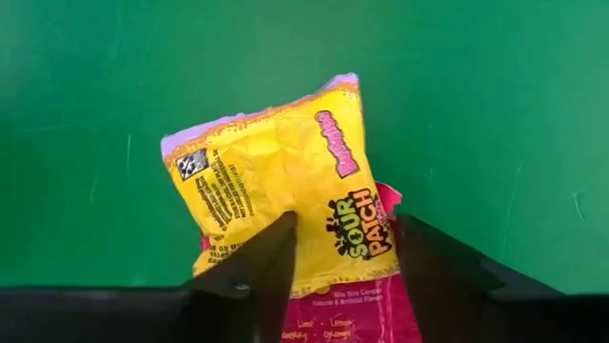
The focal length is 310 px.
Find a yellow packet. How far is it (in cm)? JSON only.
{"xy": [273, 161], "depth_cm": 10.3}
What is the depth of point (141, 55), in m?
0.131
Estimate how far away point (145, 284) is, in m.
0.128
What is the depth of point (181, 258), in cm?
12.8
